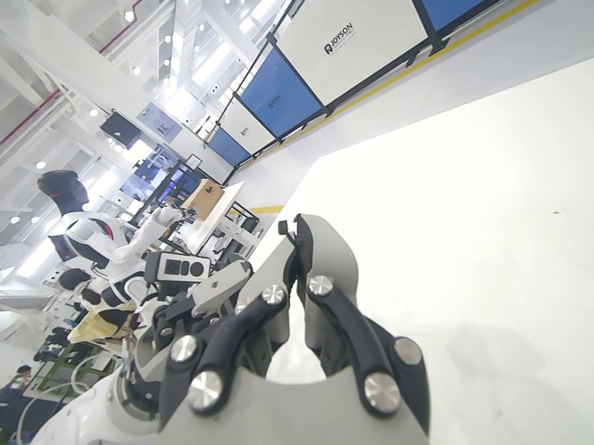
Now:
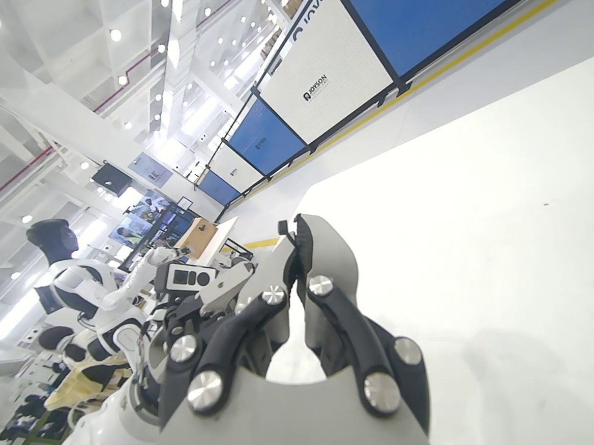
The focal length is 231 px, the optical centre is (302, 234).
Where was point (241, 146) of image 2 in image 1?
[253, 102]
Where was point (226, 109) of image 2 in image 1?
[240, 58]
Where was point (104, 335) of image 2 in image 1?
[116, 284]
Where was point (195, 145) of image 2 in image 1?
[206, 97]
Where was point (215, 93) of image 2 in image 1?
[229, 38]
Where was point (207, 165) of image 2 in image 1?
[218, 122]
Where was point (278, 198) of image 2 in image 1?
[290, 164]
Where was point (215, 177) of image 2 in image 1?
[226, 135]
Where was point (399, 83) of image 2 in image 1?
[435, 39]
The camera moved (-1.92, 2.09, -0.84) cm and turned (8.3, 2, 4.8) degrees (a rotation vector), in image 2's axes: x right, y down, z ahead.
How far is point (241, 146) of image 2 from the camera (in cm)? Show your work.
Match in image 1: (253, 102)
Lens distortion: small
Without the rotation = (253, 102) rotated by (-8.3, -2, -4.8) degrees = (239, 147)
Shift in x = 239 - 241 = -2 px, too small to triangulate
Depth by eye ≈ 380.1 cm
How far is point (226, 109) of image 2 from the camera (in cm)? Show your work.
Match in image 1: (240, 58)
Lens distortion: small
Without the rotation = (240, 58) rotated by (-8.3, -2, -4.8) degrees = (225, 110)
Shift in x = 225 - 226 = -1 px, too small to triangulate
Depth by eye ≈ 518.0 cm
